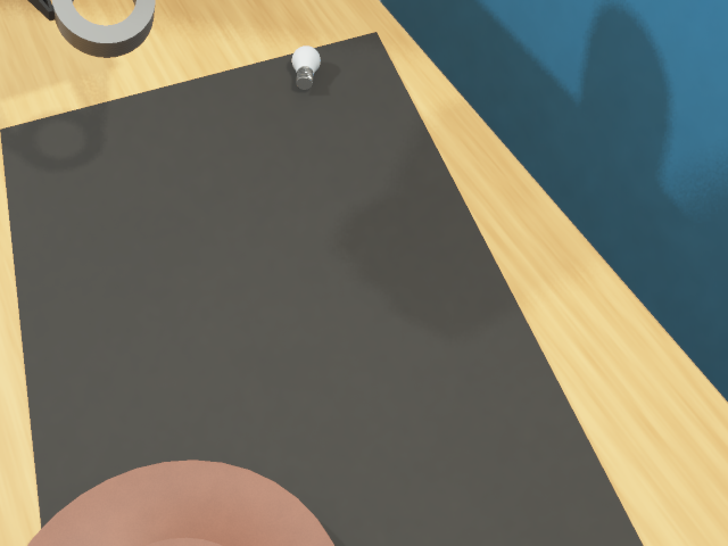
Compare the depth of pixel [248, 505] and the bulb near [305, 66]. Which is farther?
The bulb near [305, 66]

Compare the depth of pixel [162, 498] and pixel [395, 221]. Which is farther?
Pixel [395, 221]

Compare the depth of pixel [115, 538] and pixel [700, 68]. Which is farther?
Pixel [700, 68]

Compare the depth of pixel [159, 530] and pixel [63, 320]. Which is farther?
Pixel [63, 320]

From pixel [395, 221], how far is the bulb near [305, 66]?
Approx. 14.8 cm

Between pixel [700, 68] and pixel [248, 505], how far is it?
Approx. 64.0 cm

